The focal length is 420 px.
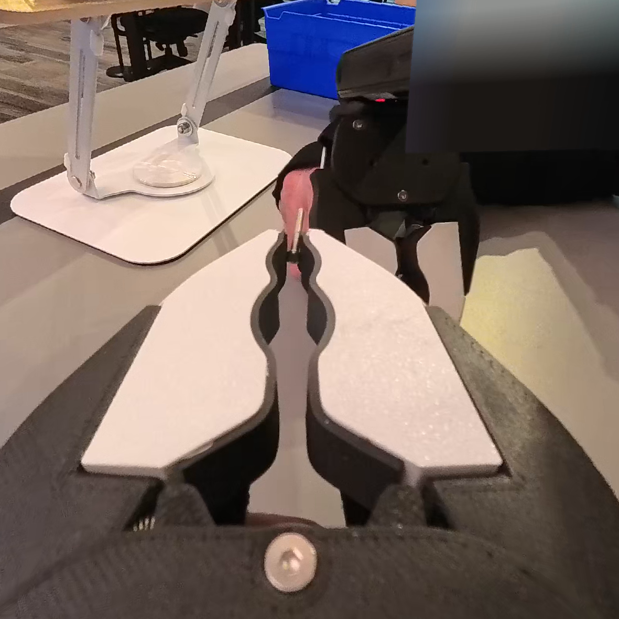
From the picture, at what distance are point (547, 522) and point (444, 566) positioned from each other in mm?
18

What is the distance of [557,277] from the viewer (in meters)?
0.33

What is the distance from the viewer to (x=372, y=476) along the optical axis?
0.230ft

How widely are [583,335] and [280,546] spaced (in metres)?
0.29

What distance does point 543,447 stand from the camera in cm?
7.0

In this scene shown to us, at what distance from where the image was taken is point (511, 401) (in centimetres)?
7.6

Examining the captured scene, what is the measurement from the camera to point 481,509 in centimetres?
6.2

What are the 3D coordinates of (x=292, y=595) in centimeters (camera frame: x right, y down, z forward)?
(-0.2, 3.1, 5.0)

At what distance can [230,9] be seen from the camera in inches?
12.93

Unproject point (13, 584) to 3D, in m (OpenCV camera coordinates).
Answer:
(-0.035, 0.032, 0.053)

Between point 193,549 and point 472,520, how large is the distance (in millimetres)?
36

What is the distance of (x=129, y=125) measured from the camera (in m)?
0.47

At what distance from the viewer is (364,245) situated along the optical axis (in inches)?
8.38

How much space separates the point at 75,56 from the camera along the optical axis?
0.25m

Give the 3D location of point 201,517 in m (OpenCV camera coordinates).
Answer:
(-0.015, 0.027, 0.059)
